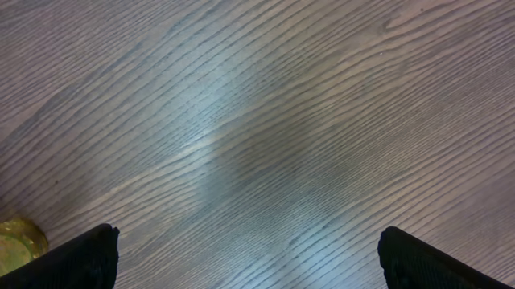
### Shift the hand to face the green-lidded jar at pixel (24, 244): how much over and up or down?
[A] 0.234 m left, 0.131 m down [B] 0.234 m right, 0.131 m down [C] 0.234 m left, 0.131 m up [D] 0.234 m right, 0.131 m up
[A]

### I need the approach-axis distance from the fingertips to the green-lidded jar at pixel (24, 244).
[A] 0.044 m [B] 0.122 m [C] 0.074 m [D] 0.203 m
[B]

